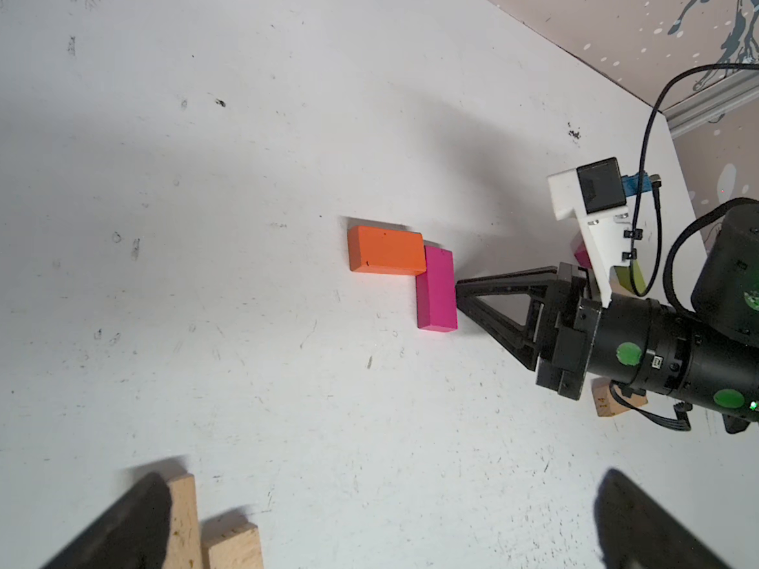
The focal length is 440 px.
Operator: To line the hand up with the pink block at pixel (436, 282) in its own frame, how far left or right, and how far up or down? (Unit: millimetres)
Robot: right: 44 mm, then down: 88 mm
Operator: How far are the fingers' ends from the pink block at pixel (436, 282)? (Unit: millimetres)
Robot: 243 mm
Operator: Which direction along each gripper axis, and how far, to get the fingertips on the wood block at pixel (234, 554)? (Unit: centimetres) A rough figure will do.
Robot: left: 7 cm, then down: 13 cm, then forward: 6 cm
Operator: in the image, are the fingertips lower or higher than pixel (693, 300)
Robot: lower
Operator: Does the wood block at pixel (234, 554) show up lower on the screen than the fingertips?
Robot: yes
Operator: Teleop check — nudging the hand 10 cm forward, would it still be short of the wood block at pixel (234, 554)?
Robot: no
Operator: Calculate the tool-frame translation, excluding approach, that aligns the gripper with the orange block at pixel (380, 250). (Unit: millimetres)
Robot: right: 1 mm, then down: 57 mm
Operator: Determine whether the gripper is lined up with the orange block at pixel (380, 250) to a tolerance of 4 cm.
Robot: no
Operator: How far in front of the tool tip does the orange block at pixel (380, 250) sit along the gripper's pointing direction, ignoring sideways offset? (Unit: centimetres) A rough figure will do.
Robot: 21 cm
